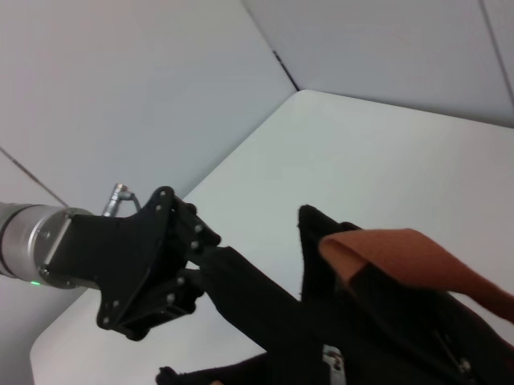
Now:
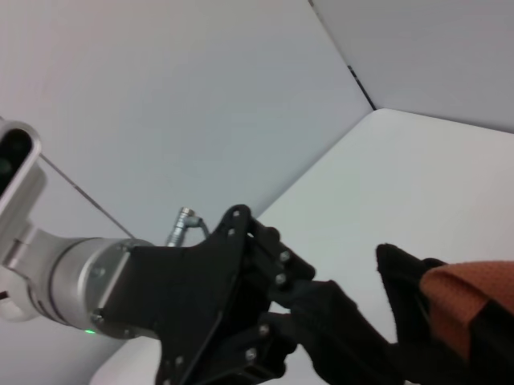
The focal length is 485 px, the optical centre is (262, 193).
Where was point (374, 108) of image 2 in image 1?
[298, 89]
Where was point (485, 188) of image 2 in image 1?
[382, 156]
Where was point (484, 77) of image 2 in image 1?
[382, 61]
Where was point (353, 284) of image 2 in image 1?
[273, 241]
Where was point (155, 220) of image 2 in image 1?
[93, 193]
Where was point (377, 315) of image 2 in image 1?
[292, 264]
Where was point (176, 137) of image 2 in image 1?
[112, 114]
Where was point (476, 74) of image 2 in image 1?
[376, 58]
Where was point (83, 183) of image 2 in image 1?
[21, 157]
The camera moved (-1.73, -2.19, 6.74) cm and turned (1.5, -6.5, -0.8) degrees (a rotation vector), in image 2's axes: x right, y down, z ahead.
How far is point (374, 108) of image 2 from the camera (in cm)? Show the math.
Same point in image 1: (298, 89)
Lens distortion: small
Corrected for the turn = (298, 89) rotated by (-1.5, 6.5, 0.8) degrees = (355, 102)
Shift in x = 355 − 374 = -19 px
Pixels from centre = 355 − 262 = 93 px
Depth = (focal length × move right − pixels from centre × move ahead) / shift = (485 × (-1.73) − 93 × 6.74) / (-19) = (-839.05 − 626.82) / (-19) = -1465.87 / (-19) = 77.2 cm
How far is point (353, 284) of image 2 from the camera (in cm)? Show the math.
Same point in image 1: (273, 241)
Lens distortion: small
Corrected for the turn = (273, 241) rotated by (-1.5, 6.5, 0.8) degrees = (328, 255)
Shift in y = 255 − 284 = -29 px
Pixels from centre = 255 − 193 = 62 px
Depth = (focal length × move down − pixels from centre × move ahead) / shift = (485 × (-2.19) − 62 × 6.74) / (-29) = (-1062.15 − 417.88) / (-29) = -1480.03 / (-29) = 51.0 cm
